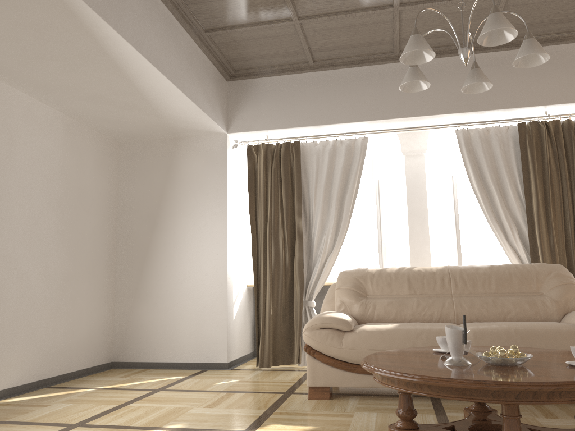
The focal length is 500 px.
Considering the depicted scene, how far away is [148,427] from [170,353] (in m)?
2.14

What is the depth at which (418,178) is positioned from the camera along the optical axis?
5.08 m

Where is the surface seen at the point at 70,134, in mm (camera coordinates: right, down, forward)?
(-1947, -723, 4467)

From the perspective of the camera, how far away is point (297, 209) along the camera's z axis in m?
4.87

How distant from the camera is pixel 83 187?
4.62 metres

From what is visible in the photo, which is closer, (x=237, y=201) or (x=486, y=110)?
(x=486, y=110)

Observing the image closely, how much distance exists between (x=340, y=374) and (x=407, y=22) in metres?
2.85

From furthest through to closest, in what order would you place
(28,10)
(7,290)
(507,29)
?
(7,290)
(28,10)
(507,29)

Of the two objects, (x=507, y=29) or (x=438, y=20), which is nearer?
(x=507, y=29)

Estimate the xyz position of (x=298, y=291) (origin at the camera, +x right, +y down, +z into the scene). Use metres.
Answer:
(0.10, 0.72, 4.74)

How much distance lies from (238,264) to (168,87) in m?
2.04

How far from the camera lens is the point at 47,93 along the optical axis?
3.93 metres

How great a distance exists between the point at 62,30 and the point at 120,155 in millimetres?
2329

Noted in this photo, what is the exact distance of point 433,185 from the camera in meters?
5.40

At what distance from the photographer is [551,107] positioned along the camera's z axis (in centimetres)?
446

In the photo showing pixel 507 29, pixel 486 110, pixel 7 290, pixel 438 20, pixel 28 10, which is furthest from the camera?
pixel 486 110

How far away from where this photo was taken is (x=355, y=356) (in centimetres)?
327

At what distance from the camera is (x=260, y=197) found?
4.97 m

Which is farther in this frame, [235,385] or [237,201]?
[237,201]

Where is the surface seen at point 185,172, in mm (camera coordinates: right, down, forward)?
(-1040, -436, 5056)

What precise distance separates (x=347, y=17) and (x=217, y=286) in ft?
8.81

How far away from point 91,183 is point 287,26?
7.67ft

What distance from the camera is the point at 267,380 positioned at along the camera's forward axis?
405 centimetres
